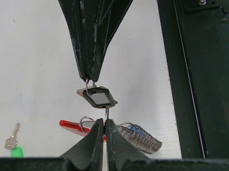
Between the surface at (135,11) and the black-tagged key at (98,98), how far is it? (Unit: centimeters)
33.5

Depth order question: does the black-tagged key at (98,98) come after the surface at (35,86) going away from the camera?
no

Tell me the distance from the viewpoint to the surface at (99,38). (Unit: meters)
0.130

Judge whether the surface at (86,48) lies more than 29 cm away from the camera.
no

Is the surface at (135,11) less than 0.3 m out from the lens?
no

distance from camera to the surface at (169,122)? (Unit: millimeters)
334

